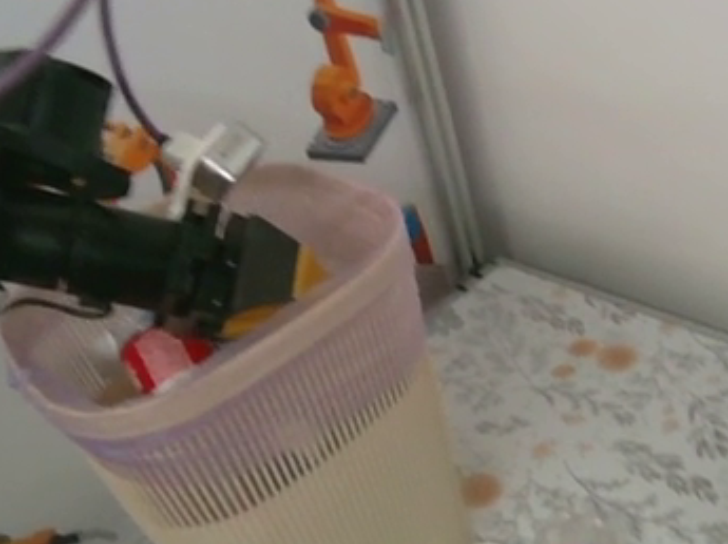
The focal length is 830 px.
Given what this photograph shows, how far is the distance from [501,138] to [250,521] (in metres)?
0.609

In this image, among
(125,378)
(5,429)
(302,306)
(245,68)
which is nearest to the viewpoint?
(302,306)

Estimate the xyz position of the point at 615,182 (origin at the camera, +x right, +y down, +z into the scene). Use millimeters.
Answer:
(267, -95, 861)

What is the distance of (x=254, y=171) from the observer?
0.658 meters

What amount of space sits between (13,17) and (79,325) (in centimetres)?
25.9

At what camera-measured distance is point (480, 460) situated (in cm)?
74.6

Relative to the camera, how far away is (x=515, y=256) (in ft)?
3.516

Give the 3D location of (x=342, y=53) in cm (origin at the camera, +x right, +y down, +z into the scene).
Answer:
(-2.0, -22.9, 88.4)

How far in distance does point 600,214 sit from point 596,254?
0.057m

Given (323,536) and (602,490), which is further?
(602,490)

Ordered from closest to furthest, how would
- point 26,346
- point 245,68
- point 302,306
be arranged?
point 302,306 → point 26,346 → point 245,68

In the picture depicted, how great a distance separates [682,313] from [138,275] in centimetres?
61.6

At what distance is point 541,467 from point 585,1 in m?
0.436

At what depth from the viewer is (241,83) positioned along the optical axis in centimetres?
82.6

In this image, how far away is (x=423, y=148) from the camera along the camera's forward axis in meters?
0.981

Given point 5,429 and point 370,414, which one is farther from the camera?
point 5,429

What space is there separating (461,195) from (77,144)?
0.606m

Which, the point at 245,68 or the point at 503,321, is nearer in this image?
the point at 245,68

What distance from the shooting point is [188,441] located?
459mm

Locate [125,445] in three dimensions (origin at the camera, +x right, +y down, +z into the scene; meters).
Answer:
(-0.126, 0.093, 0.457)

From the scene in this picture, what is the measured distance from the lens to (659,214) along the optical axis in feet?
2.723

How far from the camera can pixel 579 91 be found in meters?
0.835

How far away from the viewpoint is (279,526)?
514 mm
